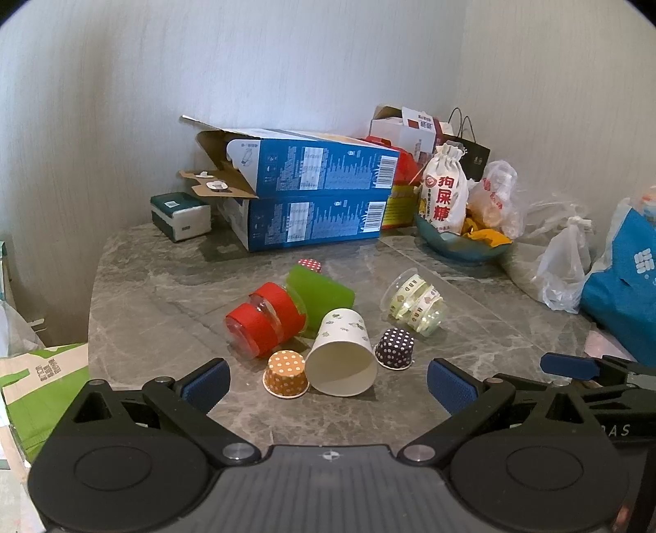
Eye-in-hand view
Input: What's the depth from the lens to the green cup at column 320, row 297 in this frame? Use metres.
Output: The camera sees the green cup at column 320, row 297 at a depth of 0.354 m.
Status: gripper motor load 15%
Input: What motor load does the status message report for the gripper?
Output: The reported gripper motor load is 15%.
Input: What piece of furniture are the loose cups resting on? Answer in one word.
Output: Table
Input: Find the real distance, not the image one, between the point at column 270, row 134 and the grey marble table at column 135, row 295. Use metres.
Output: The Euclidean distance from the point at column 270, row 134 to the grey marble table at column 135, row 295 measures 0.357 m.
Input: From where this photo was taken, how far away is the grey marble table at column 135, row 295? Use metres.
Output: From the lens, the grey marble table at column 135, row 295 is about 0.384 m away.
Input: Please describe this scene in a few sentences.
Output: A grey marble-patterned table stands against pale walls, with several cups and small dotted baking cups grouped in the middle. Blue and white cartons, a drawstring bag, a blue bowl and plastic bags are gathered towards the back and right. Black gripper parts with blue pads reach in from the bottom of the view.
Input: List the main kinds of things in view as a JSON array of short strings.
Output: ["table", "cups", "dotted baking cups", "blue and white cartons", "small green and white box", "white drawstring bag with red characters", "plastic bags", "blue bowl", "blue bag", "black gripper parts"]
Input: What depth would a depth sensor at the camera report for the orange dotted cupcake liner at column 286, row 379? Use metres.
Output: The picture puts the orange dotted cupcake liner at column 286, row 379 at a depth of 0.282 m.
